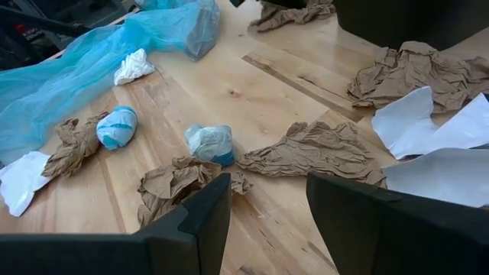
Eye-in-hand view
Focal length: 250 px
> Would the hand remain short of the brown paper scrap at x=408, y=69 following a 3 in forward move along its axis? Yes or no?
Yes.
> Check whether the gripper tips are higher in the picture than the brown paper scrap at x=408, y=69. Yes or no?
No.
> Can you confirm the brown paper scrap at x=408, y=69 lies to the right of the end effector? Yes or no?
Yes.
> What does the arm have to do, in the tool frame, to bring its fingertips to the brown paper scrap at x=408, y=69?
Right 5.2 in, then up 1.5 in, then forward 5.1 in.
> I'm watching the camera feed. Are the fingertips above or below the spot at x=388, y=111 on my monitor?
Below.
